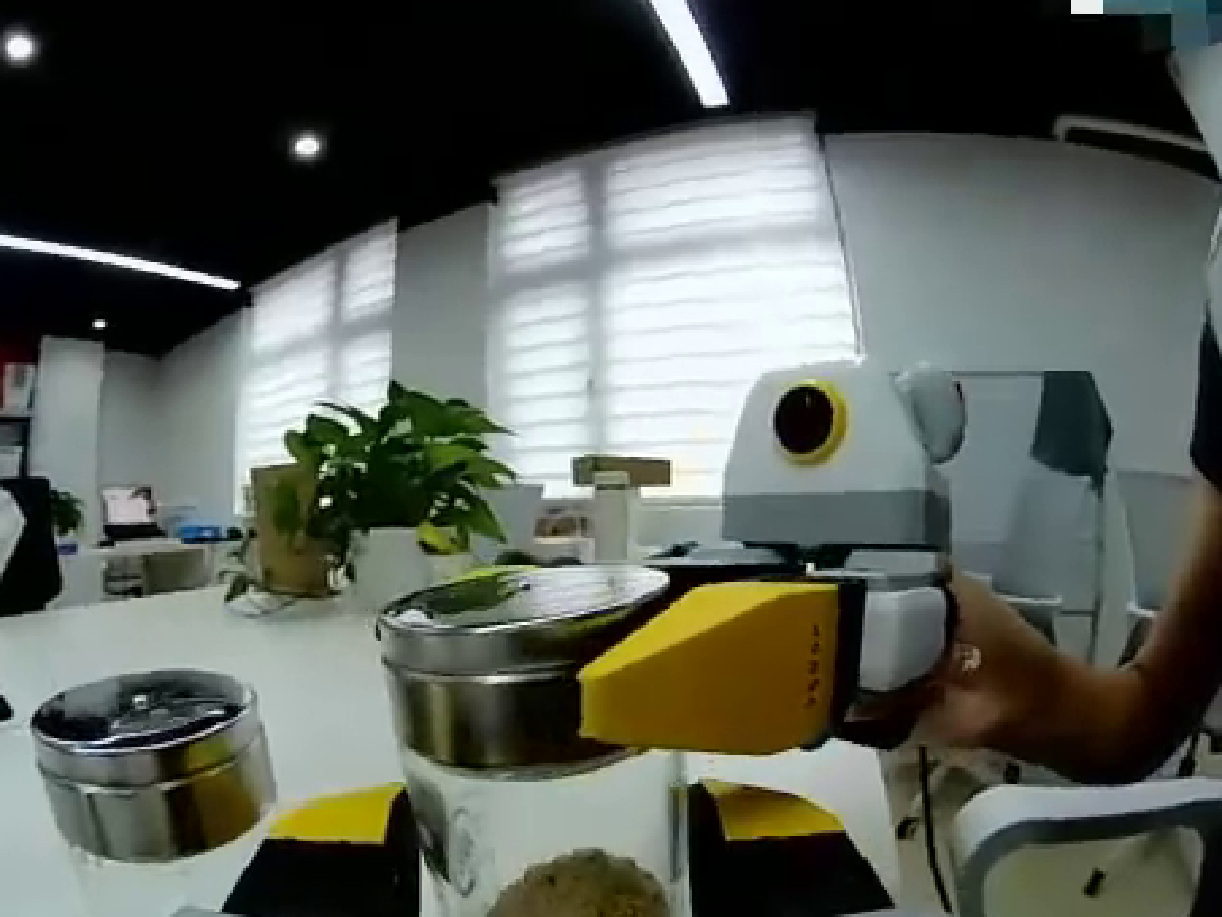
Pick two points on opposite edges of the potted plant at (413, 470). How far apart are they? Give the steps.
Real size ~ 35.2 cm
Edges: (305, 535), (496, 422)
Apparent size = sqrt((496 - 305)**2 + (535 - 422)**2) = 222 px
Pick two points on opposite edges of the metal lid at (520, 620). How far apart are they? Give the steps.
Real size ~ 4.1 cm
Edges: (379, 628), (641, 614)
Apparent size = sqrt((641 - 379)**2 + (628 - 614)**2) = 262 px
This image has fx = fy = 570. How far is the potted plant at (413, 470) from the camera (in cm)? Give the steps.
Distance from the camera = focal length * real size / apparent size = 570 * 35.2 / 222 = 90.4 cm
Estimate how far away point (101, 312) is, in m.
3.51
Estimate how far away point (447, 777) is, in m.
0.08
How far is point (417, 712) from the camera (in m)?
0.08
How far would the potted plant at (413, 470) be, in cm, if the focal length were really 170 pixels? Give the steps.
Distance from the camera = focal length * real size / apparent size = 170 * 35.2 / 222 = 27.0 cm
